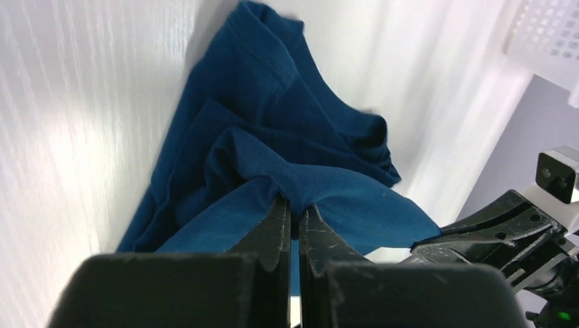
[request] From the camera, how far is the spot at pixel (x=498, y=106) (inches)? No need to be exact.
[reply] ~20 inches
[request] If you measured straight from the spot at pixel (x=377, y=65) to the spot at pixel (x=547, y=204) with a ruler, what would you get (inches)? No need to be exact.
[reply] ~8 inches
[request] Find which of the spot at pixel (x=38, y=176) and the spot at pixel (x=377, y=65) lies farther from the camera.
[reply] the spot at pixel (x=377, y=65)
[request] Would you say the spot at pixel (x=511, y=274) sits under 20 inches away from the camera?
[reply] yes
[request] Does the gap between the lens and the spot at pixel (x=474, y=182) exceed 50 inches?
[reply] no
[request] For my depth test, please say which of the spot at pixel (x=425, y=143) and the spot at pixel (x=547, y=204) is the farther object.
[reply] the spot at pixel (x=425, y=143)
